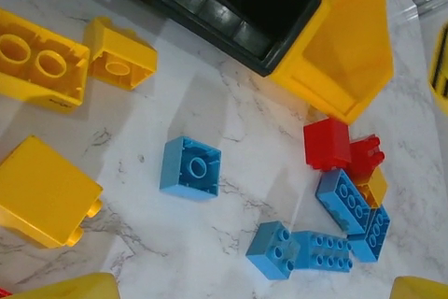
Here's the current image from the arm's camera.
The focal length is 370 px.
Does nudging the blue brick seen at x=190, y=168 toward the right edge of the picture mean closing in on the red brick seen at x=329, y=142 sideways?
yes
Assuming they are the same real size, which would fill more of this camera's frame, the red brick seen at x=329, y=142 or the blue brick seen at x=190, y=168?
the blue brick
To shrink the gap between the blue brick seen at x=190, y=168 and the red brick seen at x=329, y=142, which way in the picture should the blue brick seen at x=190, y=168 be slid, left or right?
right
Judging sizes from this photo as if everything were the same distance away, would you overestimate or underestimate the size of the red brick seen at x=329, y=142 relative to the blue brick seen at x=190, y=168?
underestimate
